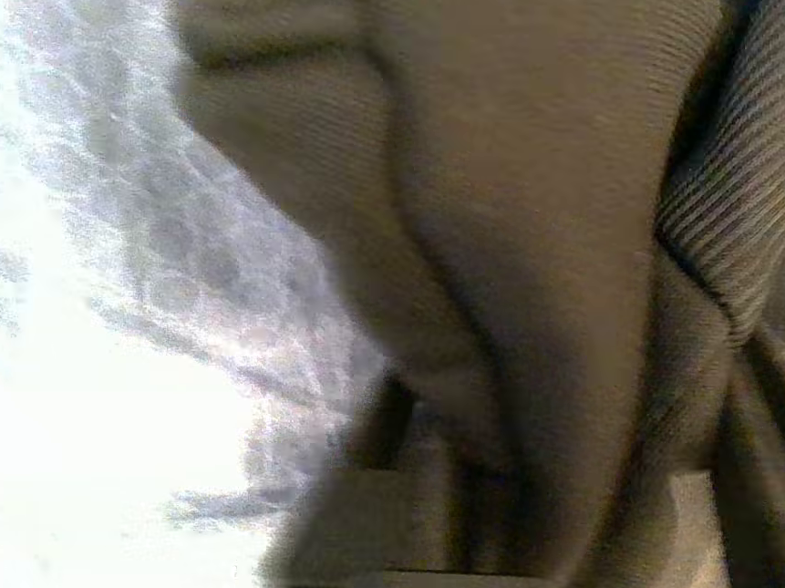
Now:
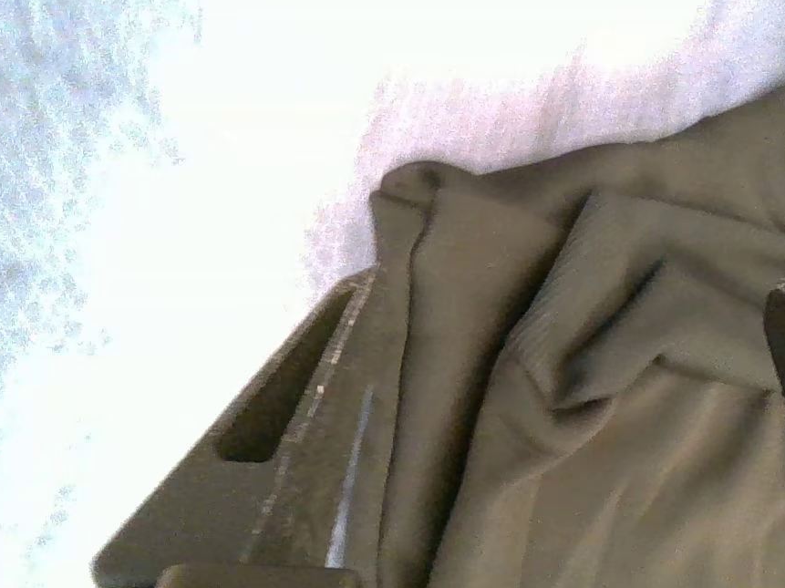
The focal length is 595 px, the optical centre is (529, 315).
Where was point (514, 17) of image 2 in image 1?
out of view
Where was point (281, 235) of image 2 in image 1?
out of view
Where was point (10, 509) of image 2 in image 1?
out of view
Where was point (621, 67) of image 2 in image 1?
out of view
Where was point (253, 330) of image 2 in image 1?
out of view
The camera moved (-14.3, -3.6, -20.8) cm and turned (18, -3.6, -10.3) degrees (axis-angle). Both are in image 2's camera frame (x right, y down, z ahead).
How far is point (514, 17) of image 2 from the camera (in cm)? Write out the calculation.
Same point in image 1: out of view, so can't triangulate
Depth: about 22.3 cm
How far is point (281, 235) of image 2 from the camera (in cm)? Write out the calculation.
Same point in image 1: out of view, so can't triangulate
Depth: about 20.3 cm
